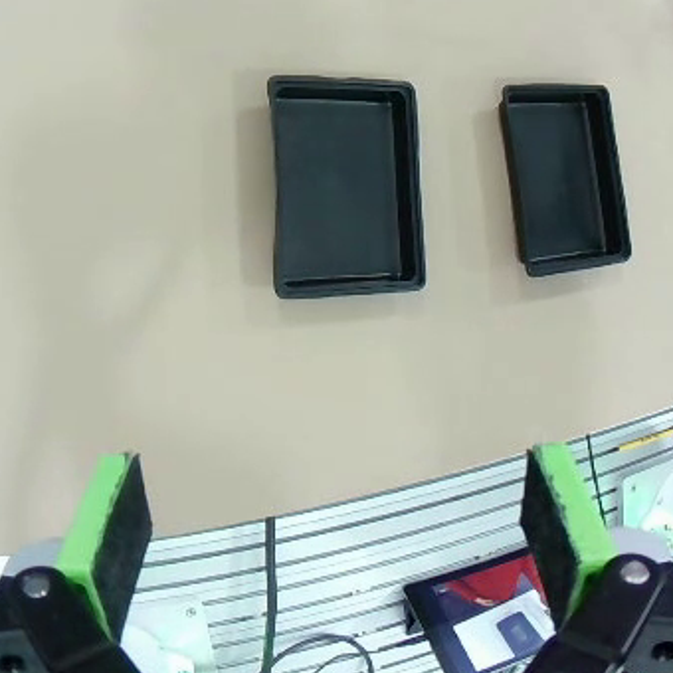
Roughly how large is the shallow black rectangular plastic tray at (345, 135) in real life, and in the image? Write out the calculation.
Actual size ≈ 18.9 cm
Edge pixels: (343, 79), (349, 293)
Size in the image = sqrt((349 - 343)^2 + (293 - 79)^2) = 214 px
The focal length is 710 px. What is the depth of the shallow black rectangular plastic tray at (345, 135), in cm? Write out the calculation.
Distance from the camera = focal length * actual size / size in the image = 710 * 18.9 / 214 = 62.7 cm
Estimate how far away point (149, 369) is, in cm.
58.2
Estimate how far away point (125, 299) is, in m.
0.58
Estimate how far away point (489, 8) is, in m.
0.70
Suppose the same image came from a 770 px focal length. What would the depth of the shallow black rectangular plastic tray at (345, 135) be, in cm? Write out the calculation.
Distance from the camera = focal length * actual size / size in the image = 770 * 18.9 / 214 = 68.0 cm
